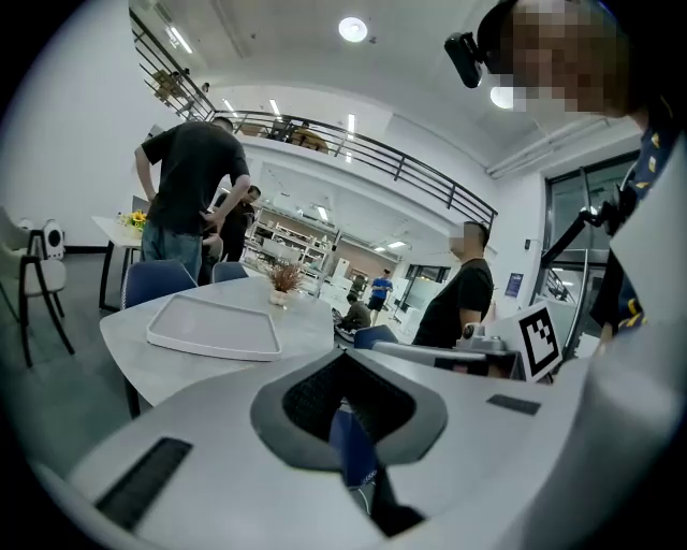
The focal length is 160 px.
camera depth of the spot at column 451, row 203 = 2.78 m.
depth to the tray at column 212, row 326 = 0.42 m.
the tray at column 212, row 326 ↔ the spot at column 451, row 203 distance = 3.87 m.
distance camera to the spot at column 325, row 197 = 3.86 m.
